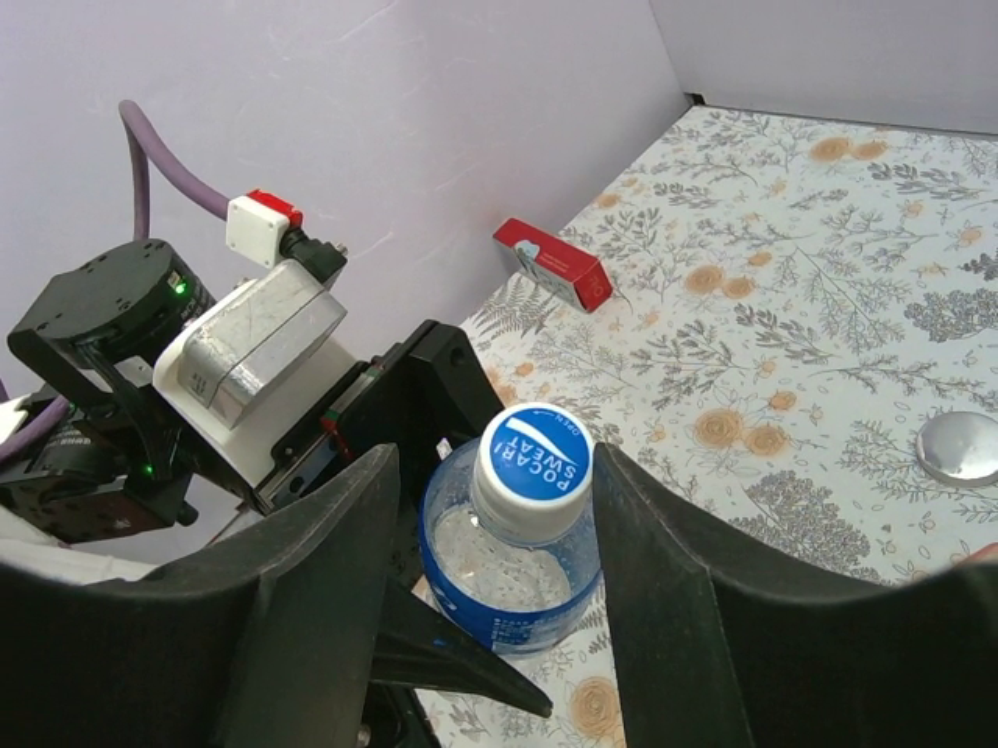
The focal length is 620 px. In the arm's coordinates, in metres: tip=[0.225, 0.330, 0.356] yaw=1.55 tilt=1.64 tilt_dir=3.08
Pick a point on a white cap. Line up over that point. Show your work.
White cap: pixel (532, 482)
Going straight down, the gripper lands at: (493, 459)
Gap right in the picture: about 0.008 m
Gap up in the picture: about -0.006 m
Picture right, in the arm's axes = (cos(yaw), sin(yaw)) = (cos(1.55), sin(1.55)) = (0.021, 1.000)
Picture up, in the arm's axes = (-sin(yaw), cos(yaw)) = (-1.000, 0.021)
Move = gap right * picture right + gap up * picture up = 0.008 * (0.021, 1.000) + (-0.006) * (-1.000, 0.021) = (0.006, 0.008) m
New position = tip + move = (0.225, 0.330) + (0.006, 0.008) = (0.231, 0.338) m
Length of the move = sqrt(0.006^2 + 0.008^2) = 0.010 m
Lined up to begin with (within 0.02 m)? 0.010 < 0.02, so yes
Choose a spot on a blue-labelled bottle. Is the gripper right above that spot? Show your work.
Blue-labelled bottle: pixel (507, 530)
Going straight down, the gripper lands at: (493, 459)
Gap right in the picture: about -0.006 m (measured parallel to the ground, though from here the point appears right of the landing spot)
Gap up in the picture: about -0.008 m
Picture right, in the arm's axes = (cos(yaw), sin(yaw)) = (cos(1.55), sin(1.55)) = (0.021, 1.000)
Picture up, in the arm's axes = (-sin(yaw), cos(yaw)) = (-1.000, 0.021)
Move = gap right * picture right + gap up * picture up = -0.006 * (0.021, 1.000) + (-0.008) * (-1.000, 0.021) = (0.008, -0.006) m
New position = tip + move = (0.225, 0.330) + (0.008, -0.006) = (0.233, 0.324) m
Length of the move = sqrt(0.008^2 + (-0.006)^2) = 0.010 m
Lined up (within 0.02 m)? 0.010 < 0.02, so yes
